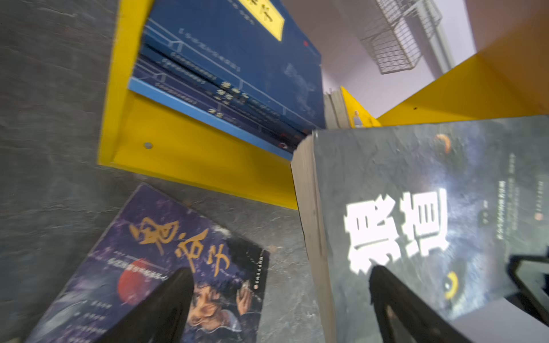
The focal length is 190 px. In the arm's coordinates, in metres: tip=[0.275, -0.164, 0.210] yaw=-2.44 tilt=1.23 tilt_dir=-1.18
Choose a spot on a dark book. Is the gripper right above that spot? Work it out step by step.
Dark book: pixel (426, 200)
Going straight down, the gripper lands at: (157, 306)
Gap right in the image: about 0.109 m
Gap up in the image: about 0.056 m
Image right, in the arm's axes = (cos(yaw), sin(yaw)) = (cos(-2.44), sin(-2.44)) = (-0.764, -0.645)
Image up, in the arm's axes = (-sin(yaw), cos(yaw)) = (0.645, -0.764)
Move = gap right * image right + gap up * image up = 0.109 * (-0.764, -0.645) + 0.056 * (0.645, -0.764) = (-0.047, -0.113) m
Target = tip + move = (0.275, -0.164) + (-0.047, -0.113) = (0.228, -0.277) m
Distance to move = sqrt((-0.047)^2 + (-0.113)^2) = 0.122 m
Lined up (within 0.02 m)? 0.122 >= 0.02, so no
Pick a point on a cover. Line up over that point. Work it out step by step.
Cover: pixel (159, 237)
Going straight down, the gripper lands at: (157, 306)
Gap right in the image: about -0.025 m
Gap up in the image: about 0.059 m
Image right, in the arm's axes = (cos(yaw), sin(yaw)) = (cos(-2.44), sin(-2.44)) = (-0.764, -0.645)
Image up, in the arm's axes = (-sin(yaw), cos(yaw)) = (0.645, -0.764)
Move = gap right * image right + gap up * image up = -0.025 * (-0.764, -0.645) + 0.059 * (0.645, -0.764) = (0.057, -0.029) m
Target = tip + move = (0.275, -0.164) + (0.057, -0.029) = (0.332, -0.193) m
Distance to move = sqrt(0.057^2 + (-0.029)^2) = 0.064 m
Already lined up (within 0.02 m)? 0.064 >= 0.02, so no
